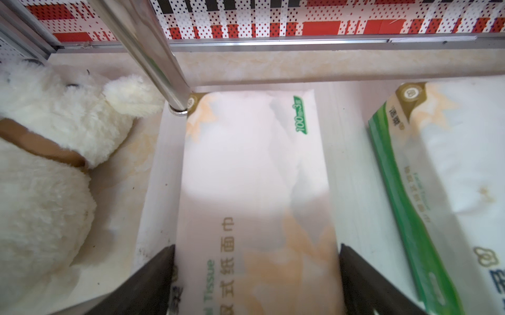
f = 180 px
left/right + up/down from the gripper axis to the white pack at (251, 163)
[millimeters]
left: 2 millimeters, up: 40 millimeters
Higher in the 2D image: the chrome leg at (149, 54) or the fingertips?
the chrome leg at (149, 54)
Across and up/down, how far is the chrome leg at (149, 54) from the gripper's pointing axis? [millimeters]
left: 74 millimeters, up: 91 millimeters
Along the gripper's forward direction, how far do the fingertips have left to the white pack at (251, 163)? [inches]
~0.9 inches
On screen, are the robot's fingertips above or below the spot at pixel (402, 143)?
below
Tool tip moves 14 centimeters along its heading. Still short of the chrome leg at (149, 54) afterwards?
no
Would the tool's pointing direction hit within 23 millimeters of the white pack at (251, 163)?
no
